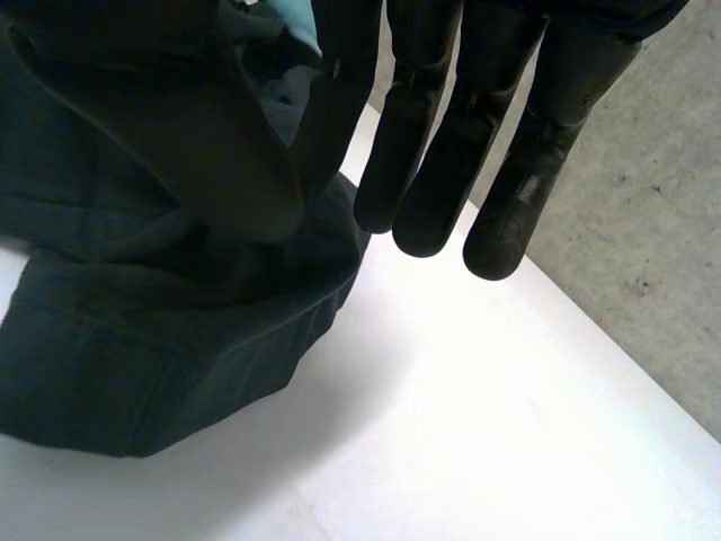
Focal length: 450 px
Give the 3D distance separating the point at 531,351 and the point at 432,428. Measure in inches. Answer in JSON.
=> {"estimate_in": 7.2}
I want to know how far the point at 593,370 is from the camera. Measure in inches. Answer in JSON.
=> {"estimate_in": 17.1}
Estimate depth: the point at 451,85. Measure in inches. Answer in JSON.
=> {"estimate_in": 26.1}
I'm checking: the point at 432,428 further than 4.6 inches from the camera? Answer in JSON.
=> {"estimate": true}
